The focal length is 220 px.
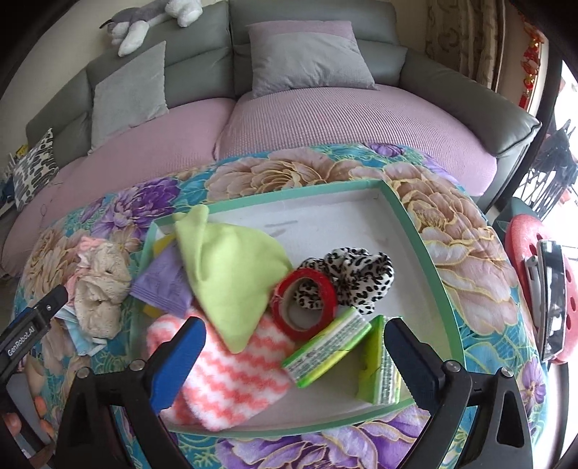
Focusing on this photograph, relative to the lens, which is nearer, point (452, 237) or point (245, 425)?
point (245, 425)

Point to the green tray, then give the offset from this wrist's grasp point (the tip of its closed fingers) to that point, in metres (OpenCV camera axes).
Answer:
[408,225], offset (0.122, -0.067, 0.083)

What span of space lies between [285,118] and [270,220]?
32.6 centimetres

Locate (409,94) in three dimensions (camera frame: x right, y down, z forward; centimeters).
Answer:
(42.5, -58.5, 56.9)

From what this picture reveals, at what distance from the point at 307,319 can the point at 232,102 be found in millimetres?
866

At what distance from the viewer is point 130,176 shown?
1.237ft

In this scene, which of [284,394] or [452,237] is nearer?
[284,394]

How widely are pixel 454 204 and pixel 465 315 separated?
0.167 meters

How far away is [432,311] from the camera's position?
0.575 ft

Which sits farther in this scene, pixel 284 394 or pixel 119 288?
pixel 119 288

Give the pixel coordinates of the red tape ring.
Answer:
(307, 307)

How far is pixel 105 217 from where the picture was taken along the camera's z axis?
0.302 metres

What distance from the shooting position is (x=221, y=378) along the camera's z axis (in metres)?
0.147

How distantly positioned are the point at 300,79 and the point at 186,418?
79.1 centimetres

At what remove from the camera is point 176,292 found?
0.492 ft

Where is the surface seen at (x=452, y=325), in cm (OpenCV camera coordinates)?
(14.0, 6.2, 15.1)

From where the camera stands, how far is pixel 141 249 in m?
0.254

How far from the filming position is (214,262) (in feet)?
0.564

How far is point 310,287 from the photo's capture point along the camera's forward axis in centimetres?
18.6
